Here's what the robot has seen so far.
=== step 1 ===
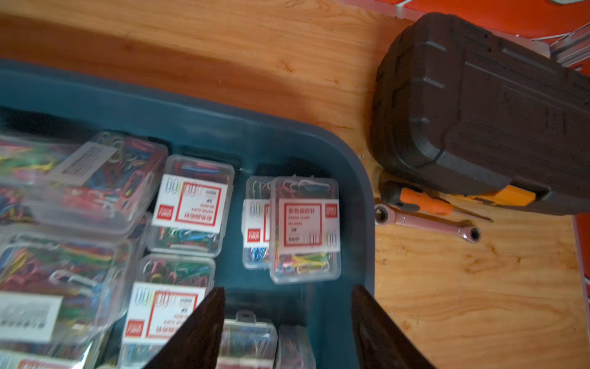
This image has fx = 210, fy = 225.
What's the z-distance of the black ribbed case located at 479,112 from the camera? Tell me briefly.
7.0 inches from the camera.
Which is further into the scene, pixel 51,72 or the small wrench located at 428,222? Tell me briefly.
The small wrench located at 428,222.
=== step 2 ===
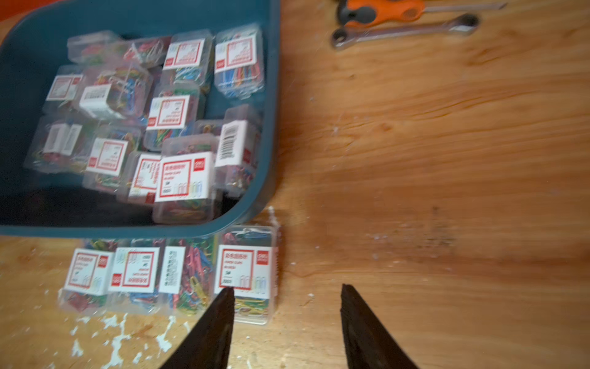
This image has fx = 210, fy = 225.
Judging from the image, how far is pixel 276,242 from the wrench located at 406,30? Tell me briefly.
Looks like 9.3 inches.
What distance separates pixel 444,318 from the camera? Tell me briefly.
Pixel 444,318 sits about 6.0 inches away.
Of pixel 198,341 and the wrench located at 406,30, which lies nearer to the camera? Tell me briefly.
Pixel 198,341, by the look of it.
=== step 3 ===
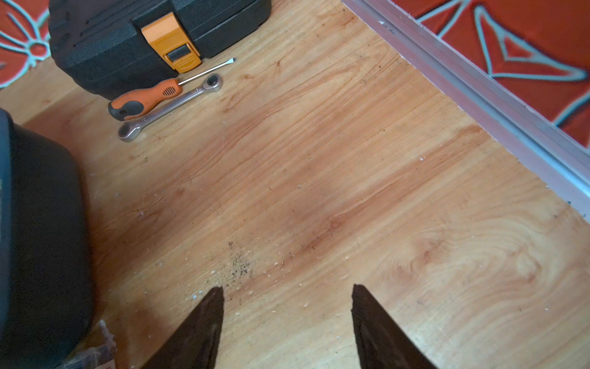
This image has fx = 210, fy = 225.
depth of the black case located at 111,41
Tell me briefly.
It's roughly 8.1 inches from the lens.
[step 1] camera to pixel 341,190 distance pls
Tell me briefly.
Roughly 6.3 inches from the viewpoint.
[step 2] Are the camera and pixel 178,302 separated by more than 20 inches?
No.
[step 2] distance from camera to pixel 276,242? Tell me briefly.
Pixel 276,242 sits about 6.9 inches away.
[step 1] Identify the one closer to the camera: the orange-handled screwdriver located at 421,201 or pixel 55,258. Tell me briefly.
It's pixel 55,258.
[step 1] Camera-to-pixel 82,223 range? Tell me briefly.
About 5.0 inches.
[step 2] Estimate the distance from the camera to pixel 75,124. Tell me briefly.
It's 10.0 inches away.
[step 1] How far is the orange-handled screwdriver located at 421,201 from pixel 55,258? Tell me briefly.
I get 11.1 inches.
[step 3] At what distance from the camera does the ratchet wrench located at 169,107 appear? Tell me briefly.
Somewhere near 9.7 inches.
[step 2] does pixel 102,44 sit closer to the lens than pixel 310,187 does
No.
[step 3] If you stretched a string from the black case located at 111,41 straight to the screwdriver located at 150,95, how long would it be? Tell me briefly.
About 2.1 inches apart.
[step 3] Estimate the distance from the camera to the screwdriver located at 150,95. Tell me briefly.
Estimated at 9.5 inches.
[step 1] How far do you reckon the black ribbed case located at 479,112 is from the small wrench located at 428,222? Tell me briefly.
That's roughly 4.3 inches.
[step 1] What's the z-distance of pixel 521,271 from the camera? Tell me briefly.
Around 9.8 inches.
